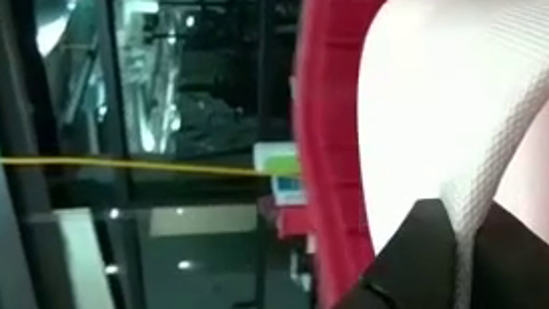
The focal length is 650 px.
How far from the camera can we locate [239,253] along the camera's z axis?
430.9cm

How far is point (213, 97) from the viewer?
370.7 cm

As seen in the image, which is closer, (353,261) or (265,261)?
(353,261)

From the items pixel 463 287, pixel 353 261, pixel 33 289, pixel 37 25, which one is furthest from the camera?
pixel 33 289

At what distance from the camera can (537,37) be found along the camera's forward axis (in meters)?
0.095

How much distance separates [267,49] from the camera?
11.668ft

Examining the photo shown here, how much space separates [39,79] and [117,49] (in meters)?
0.417

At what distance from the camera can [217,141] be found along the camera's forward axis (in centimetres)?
385.2

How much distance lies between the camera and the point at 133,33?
349.4 centimetres

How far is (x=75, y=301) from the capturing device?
426.1 cm

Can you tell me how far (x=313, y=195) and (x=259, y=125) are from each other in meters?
3.495

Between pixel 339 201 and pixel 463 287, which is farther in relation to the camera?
pixel 339 201

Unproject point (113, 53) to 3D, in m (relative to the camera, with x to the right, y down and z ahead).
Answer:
(-0.811, -0.530, 3.540)

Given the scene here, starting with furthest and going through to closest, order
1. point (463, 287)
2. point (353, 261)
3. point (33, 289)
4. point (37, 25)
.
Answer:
point (33, 289), point (37, 25), point (353, 261), point (463, 287)

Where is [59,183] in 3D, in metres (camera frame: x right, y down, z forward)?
(-1.181, 0.156, 3.953)

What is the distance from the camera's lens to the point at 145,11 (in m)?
3.440

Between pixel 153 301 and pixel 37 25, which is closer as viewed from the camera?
pixel 37 25

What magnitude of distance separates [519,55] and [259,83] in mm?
3596

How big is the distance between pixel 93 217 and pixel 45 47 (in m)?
1.069

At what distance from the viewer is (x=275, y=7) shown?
11.269 feet

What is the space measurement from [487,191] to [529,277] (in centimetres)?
2.2

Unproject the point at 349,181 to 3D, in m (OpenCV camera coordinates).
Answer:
(0.038, 0.013, 0.321)

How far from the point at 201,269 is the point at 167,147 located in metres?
0.936
